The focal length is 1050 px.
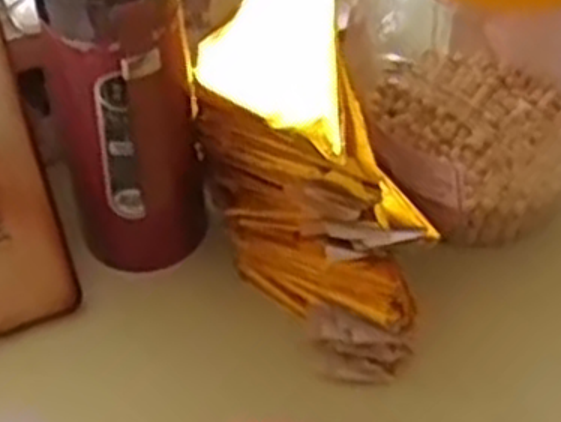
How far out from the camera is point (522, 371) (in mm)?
572

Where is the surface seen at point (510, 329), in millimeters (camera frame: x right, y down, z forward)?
(127, 66, 578)

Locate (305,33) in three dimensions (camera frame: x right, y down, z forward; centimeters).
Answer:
(1.4, -9.9, 58.5)

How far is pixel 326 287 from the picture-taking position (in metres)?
0.53

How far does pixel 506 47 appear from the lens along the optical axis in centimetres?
61.8

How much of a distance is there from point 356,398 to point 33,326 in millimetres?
171

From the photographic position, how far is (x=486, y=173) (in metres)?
0.56

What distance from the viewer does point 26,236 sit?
55.5cm

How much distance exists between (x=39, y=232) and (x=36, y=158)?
0.127 feet

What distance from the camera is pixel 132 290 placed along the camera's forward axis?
57.7cm

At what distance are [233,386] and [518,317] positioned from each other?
160 mm

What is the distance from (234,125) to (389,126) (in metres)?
0.10

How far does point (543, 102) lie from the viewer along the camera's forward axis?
0.61 meters

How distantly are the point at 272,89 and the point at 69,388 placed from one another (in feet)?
0.65

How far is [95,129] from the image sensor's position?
51.4 cm

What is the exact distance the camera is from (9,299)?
21.85 inches

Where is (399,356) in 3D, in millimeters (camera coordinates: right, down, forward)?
(60, 73, 530)
